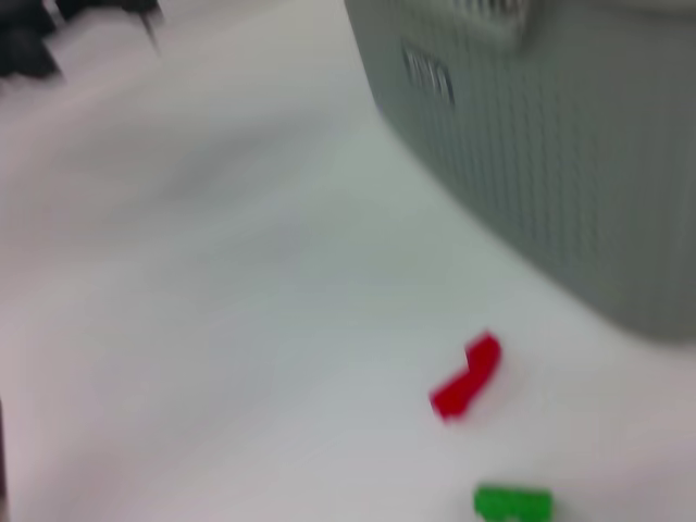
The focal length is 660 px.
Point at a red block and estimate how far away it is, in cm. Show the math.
Location: (468, 378)
Edges: (439, 415), (497, 340)
Apparent size = √((497 - 439)² + (415 - 340)²) = 95 px
Actual size ≈ 5.0 cm
Distance = focal length × actual size / apparent size = 660 × 5.0 / 95 = 34.7 cm
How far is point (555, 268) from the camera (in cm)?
35.1
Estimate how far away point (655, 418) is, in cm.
30.0
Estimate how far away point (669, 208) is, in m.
0.245
